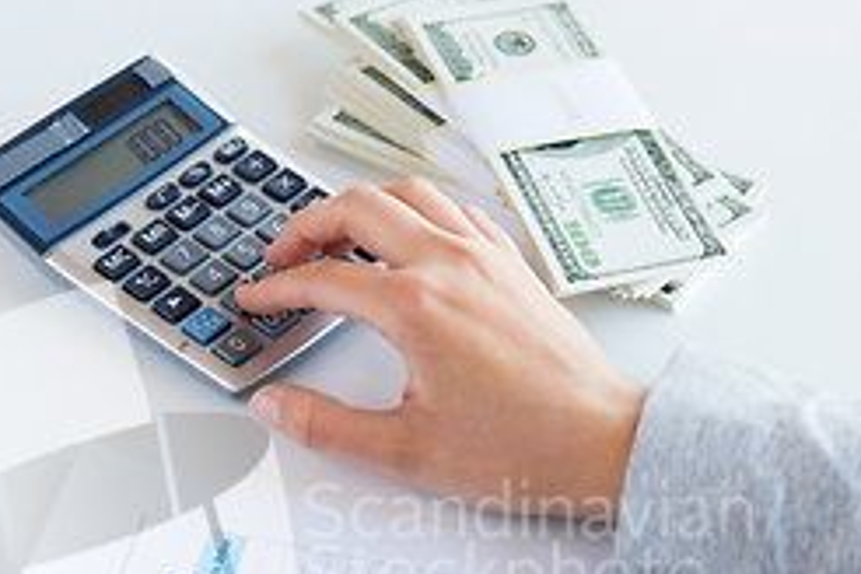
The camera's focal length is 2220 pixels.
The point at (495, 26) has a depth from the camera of 78 cm.
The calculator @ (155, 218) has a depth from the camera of 73 cm.
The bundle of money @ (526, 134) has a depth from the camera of 75 cm.
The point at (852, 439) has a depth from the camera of 64 cm.
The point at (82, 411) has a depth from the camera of 70 cm.
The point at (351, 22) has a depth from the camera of 79 cm.
